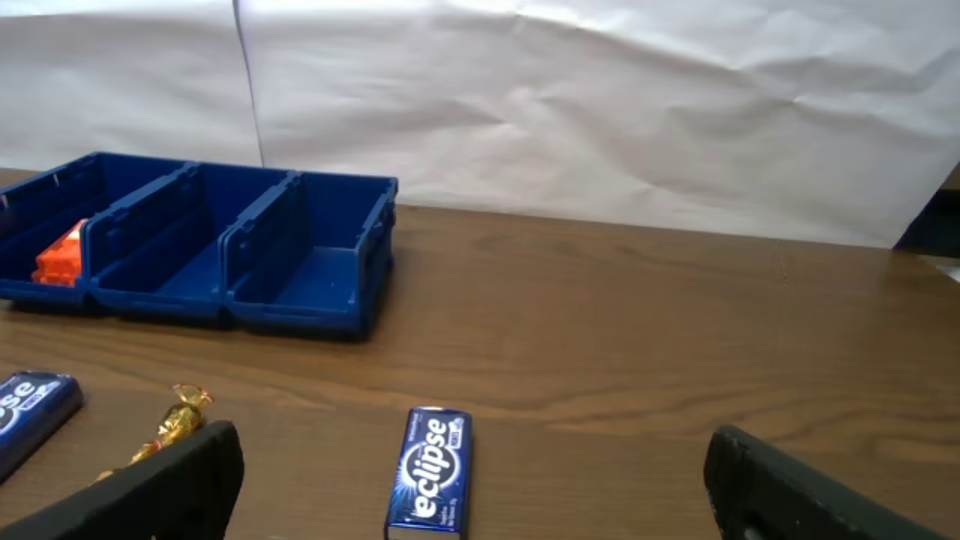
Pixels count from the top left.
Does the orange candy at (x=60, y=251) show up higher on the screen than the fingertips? Yes.
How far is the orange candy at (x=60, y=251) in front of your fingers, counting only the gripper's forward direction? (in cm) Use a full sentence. Counting only the direction the gripper points, the orange candy at (x=60, y=251) is ahead of the jaw tips by 26.6cm.
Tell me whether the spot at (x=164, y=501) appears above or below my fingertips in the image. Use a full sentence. The spot at (x=164, y=501) appears below the fingertips in the image.
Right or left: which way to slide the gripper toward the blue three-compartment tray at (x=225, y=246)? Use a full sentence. Relative to my fingers, the blue three-compartment tray at (x=225, y=246) is on my left.
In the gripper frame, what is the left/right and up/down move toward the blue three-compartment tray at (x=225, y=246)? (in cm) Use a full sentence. The in-plane displacement from the gripper axis to the blue three-compartment tray at (x=225, y=246) amounts to 18.2cm to the left and 7.3cm down.
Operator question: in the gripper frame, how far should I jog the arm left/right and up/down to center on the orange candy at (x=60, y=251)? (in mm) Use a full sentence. The in-plane displacement from the gripper axis to the orange candy at (x=60, y=251) amounts to 332mm to the left and 91mm down.
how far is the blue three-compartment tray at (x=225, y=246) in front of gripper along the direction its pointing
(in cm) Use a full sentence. Depth-wise, along the approach, the blue three-compartment tray at (x=225, y=246) lies in front of the fingers by 23.7cm.
